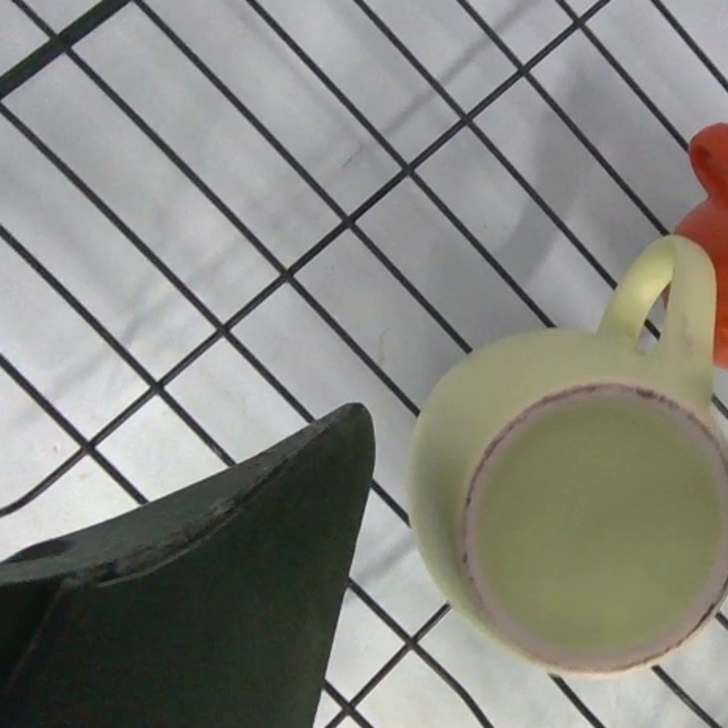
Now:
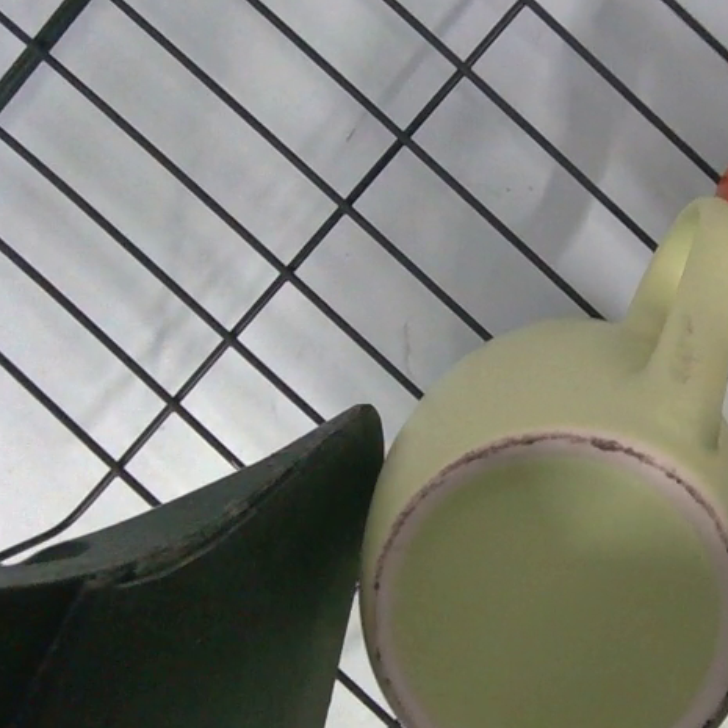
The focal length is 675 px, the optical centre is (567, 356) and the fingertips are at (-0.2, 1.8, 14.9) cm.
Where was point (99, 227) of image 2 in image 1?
[92, 214]
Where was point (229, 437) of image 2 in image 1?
[211, 424]
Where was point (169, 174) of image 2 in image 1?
[177, 171]
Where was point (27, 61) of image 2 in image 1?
[48, 52]
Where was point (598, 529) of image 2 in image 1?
[636, 456]
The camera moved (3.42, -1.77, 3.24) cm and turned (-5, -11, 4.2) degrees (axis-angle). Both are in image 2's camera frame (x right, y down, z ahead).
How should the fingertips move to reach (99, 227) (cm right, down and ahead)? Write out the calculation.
Match in image 1: (92, 214)
Lens distortion: small
Without the rotation = (92, 214) rotated by (5, 11, -4.2) degrees = (248, 198)
Parallax in x = 248 - 99 = 149 px
Pixels from centre = 248 - 567 = -319 px
Depth = (focal length × move right - pixels from centre × move ahead) / parallax = (675 × 3.42 - (-319) × 3.24) / 149 = (2308.5 - (-1033.56)) / 149 = 3342.06 / 149 = 22.4 cm
Right of the camera ≈ -15.7 cm
Down from the camera ≈ -4.3 cm
From the fingertips = (right, down, depth) - fingertips = (-15.7, -4.3, 22.4) - (-0.2, 1.8, 14.9) = (-15.5, -6.1, 7.5) cm
Between the fingers? no
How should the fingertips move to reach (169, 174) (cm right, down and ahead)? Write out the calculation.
Match in image 1: (177, 171)
Lens distortion: small
Without the rotation = (177, 171) rotated by (5, 11, -4.2) degrees = (314, 148)
Parallax in x = 314 - 169 = 145 px
Pixels from centre = 314 - 567 = -253 px
Depth = (focal length × move right - pixels from centre × move ahead) / parallax = (675 × 3.42 - (-253) × 3.24) / 145 = (2308.5 - (-819.72)) / 145 = 3128.22 / 145 = 21.6 cm
Right of the camera ≈ -12.9 cm
Down from the camera ≈ -5.9 cm
From the fingertips = (right, down, depth) - fingertips = (-12.9, -5.9, 21.6) - (-0.2, 1.8, 14.9) = (-12.7, -7.7, 6.7) cm
Between the fingers? no
